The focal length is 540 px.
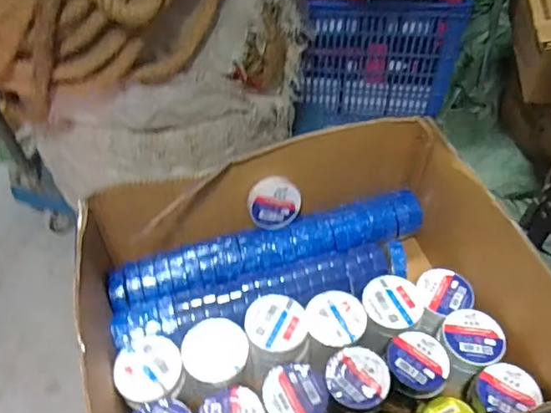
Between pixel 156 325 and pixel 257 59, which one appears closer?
pixel 156 325

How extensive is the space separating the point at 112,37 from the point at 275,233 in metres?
0.38

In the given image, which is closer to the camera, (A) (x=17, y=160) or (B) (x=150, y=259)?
(B) (x=150, y=259)

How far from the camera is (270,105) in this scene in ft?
3.31

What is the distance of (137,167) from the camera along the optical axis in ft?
3.23

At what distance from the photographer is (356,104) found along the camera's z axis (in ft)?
4.94

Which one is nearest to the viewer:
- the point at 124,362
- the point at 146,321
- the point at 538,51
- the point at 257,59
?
the point at 124,362

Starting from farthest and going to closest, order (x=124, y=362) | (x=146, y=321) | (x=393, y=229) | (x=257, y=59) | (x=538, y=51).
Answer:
(x=538, y=51), (x=257, y=59), (x=393, y=229), (x=146, y=321), (x=124, y=362)

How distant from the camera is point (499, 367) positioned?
58.9 centimetres

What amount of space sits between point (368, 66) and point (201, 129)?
61.9cm

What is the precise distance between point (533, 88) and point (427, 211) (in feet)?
1.94

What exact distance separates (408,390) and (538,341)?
0.465 feet

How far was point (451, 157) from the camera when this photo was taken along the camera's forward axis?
2.097 feet

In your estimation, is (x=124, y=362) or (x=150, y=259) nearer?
(x=124, y=362)

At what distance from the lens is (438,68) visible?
1.37 m

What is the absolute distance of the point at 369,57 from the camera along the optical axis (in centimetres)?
139.2

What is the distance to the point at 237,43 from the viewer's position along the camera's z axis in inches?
34.88

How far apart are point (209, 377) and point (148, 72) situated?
1.612ft

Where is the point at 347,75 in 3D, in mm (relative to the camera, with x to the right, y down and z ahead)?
(191, -348, 1435)

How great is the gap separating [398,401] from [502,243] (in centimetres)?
20.8

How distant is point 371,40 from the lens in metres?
1.36

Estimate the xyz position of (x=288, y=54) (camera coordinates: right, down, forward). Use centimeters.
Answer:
(2.5, -28.9, 102.6)

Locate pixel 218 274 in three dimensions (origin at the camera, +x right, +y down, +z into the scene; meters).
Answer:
(-0.070, 0.084, 0.670)
